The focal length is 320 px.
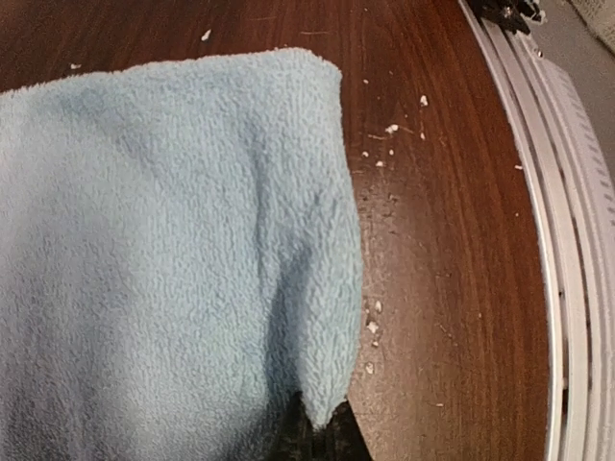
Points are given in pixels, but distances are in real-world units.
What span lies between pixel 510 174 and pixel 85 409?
21.7cm

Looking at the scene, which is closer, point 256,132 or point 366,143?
point 256,132

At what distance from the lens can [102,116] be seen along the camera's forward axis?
0.091m

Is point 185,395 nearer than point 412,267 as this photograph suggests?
Yes

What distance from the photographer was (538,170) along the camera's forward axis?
0.164 m

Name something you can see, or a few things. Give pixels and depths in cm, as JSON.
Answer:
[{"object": "white rail", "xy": [577, 240], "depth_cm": 15.8}]

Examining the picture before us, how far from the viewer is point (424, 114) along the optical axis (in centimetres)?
15.0

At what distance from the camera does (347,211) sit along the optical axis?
9.7 cm

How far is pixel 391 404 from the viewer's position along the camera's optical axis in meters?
0.107

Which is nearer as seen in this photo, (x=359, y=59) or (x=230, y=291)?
(x=230, y=291)

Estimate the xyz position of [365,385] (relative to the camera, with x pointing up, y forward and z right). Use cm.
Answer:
(-5.2, 10.7, 1.8)

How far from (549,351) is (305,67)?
17.5cm

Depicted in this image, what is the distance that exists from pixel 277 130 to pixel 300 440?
3.50 inches

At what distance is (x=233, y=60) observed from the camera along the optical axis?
99mm

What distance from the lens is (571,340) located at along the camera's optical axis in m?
0.137

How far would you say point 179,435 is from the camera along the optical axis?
79mm

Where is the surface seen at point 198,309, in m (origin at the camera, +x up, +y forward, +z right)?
(-0.020, 0.089, -0.034)

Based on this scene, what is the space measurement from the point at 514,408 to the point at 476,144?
13.6 cm
